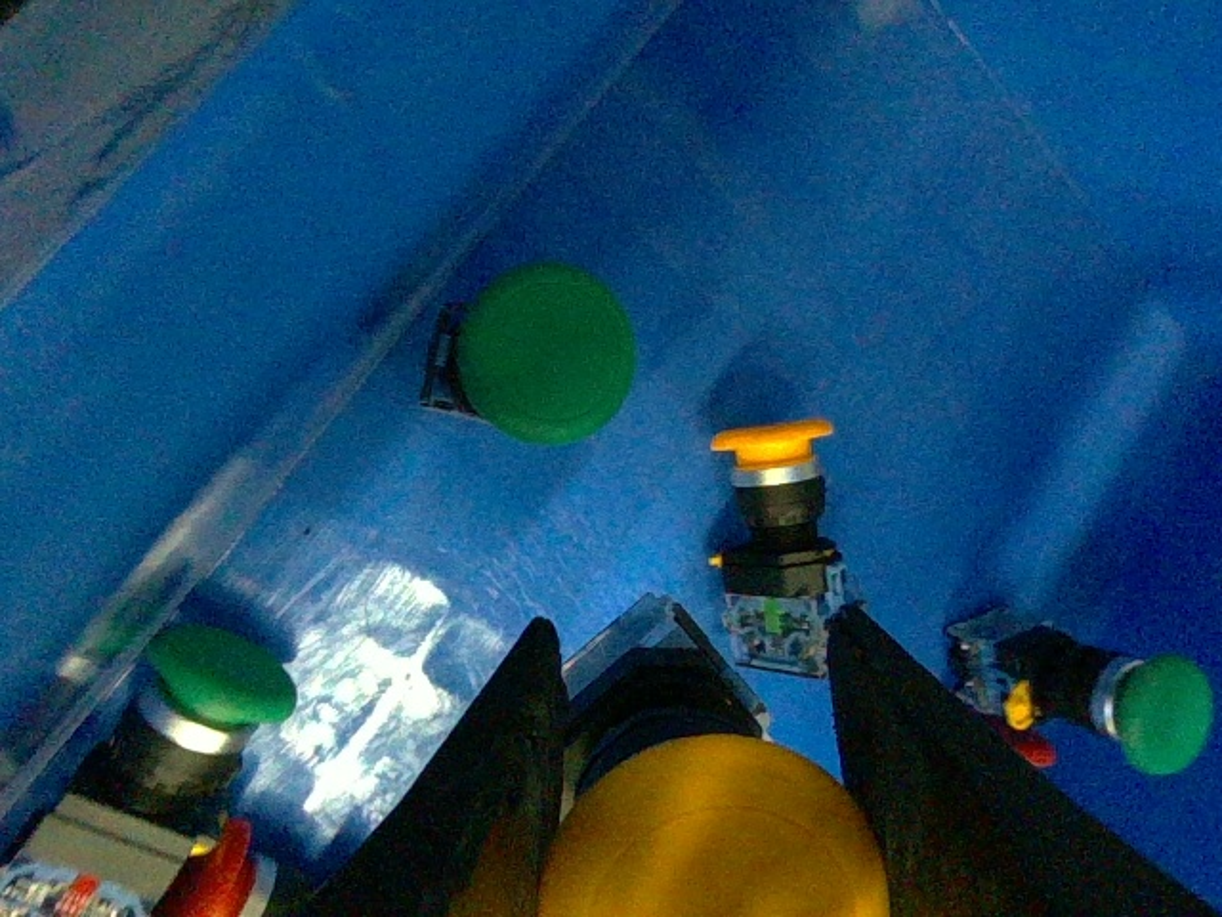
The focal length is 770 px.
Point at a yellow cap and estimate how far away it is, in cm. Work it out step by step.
Pixel: (722, 826)
Edge pixels: (562, 826), (867, 826)
Size in pixels = 867 - 562 = 305 px
Real size ~ 3.2 cm
Depth = focal length * real size / size in pixels = 770 * 3.2 / 305 = 8.1 cm
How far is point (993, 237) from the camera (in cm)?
29.4
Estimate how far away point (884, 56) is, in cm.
26.2
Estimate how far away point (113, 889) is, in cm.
16.2
